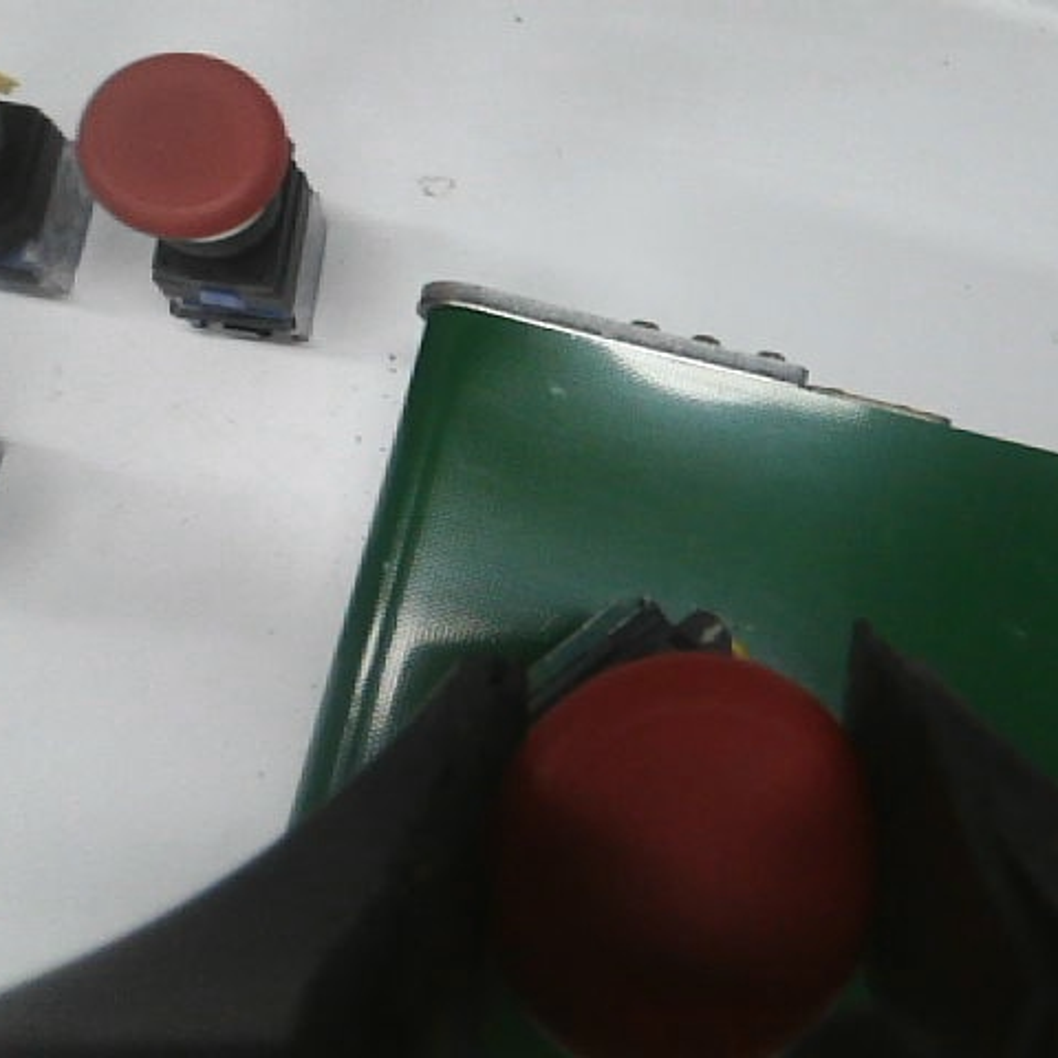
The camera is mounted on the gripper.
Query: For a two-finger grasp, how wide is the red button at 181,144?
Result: 3.7 centimetres
